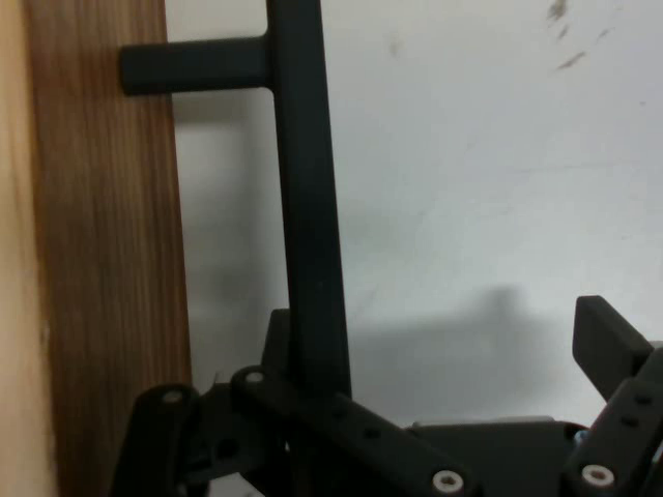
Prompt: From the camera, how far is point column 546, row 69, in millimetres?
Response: 248mm.

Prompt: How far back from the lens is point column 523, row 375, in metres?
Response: 0.244m.

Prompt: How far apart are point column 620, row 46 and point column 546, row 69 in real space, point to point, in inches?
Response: 1.2in.

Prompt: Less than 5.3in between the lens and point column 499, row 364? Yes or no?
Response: No.

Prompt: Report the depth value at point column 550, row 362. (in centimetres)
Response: 24.4cm.

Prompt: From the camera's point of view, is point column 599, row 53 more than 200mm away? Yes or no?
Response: Yes.

